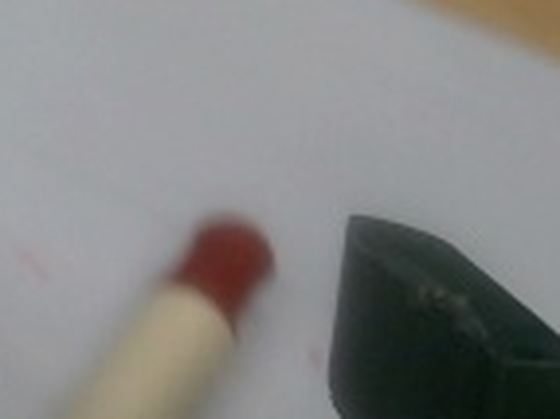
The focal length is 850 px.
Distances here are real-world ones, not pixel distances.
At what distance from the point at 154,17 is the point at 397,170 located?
100 millimetres

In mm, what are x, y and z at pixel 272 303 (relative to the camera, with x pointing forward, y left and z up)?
(235, 3, -26)

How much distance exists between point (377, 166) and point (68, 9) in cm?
11.8

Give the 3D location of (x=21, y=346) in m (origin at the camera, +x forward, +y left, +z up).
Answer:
(0.199, 0.063, -0.033)

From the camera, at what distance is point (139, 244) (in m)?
0.233

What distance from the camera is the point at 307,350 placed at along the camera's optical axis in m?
0.228

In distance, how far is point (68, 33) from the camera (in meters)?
0.286

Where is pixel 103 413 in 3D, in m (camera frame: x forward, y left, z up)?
(0.193, 0.041, -0.047)

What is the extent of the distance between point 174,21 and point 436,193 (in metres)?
0.108

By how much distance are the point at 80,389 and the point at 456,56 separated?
0.209 meters

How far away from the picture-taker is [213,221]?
0.248 m

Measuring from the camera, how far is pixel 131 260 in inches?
9.02

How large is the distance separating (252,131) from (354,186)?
3.6cm

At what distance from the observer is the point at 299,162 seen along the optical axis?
0.907 feet

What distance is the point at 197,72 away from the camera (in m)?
0.292

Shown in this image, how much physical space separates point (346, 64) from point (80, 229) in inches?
5.14

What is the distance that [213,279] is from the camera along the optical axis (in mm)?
224

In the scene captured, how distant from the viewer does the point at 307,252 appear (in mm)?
252
